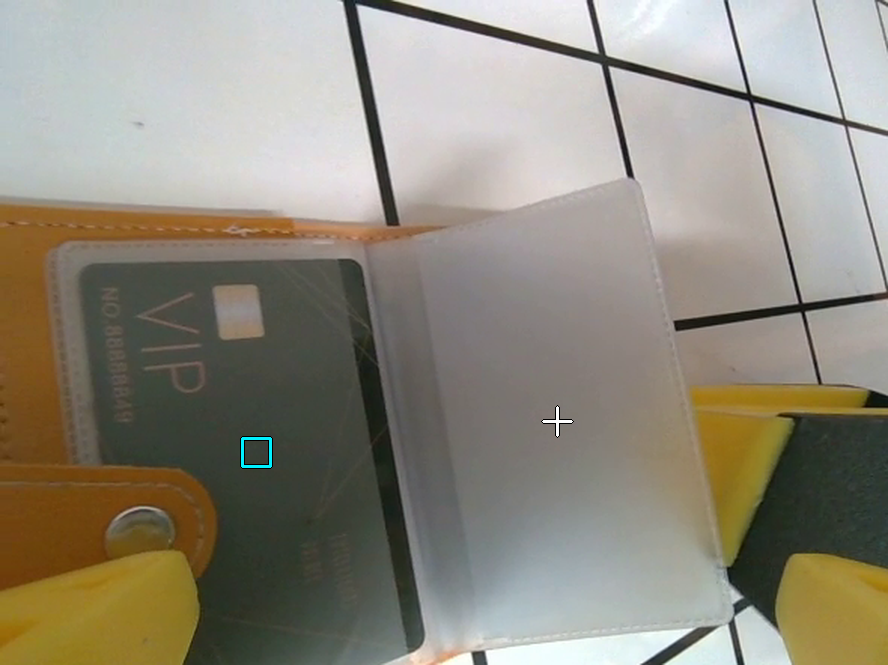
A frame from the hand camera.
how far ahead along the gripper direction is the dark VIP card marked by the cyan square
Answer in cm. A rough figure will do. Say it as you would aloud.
three centimetres
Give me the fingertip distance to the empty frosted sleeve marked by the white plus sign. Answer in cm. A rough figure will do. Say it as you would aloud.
four centimetres
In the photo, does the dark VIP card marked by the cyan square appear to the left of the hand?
yes
